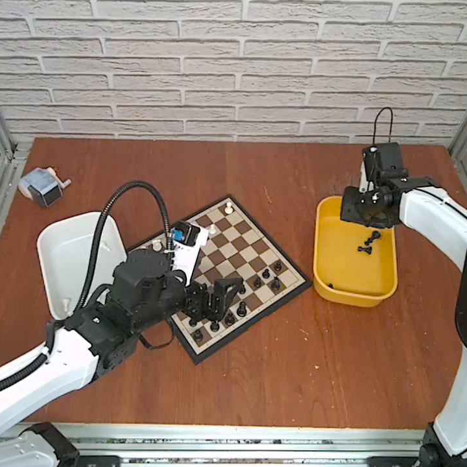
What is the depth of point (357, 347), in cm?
90.9
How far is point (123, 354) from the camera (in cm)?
61.5
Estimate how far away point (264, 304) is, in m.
0.948
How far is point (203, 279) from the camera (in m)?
0.977
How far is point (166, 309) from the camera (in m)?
0.689
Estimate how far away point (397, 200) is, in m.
0.724
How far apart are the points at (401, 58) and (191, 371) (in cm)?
83.3
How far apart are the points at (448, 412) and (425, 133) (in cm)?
80.5
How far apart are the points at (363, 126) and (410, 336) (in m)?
0.559
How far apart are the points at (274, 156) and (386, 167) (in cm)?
46.2
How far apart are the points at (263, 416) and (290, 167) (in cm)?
61.3
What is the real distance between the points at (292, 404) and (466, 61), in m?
0.860
